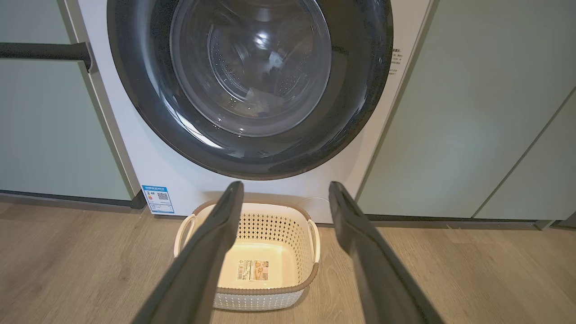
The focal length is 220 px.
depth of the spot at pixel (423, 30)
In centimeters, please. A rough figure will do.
38 centimeters
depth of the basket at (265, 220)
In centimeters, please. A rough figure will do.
62 centimeters
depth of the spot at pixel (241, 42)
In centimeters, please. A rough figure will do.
41 centimeters
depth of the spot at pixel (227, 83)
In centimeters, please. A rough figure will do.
45 centimeters
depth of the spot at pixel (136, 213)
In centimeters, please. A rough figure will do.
71 centimeters
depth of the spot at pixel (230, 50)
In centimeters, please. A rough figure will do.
41 centimeters
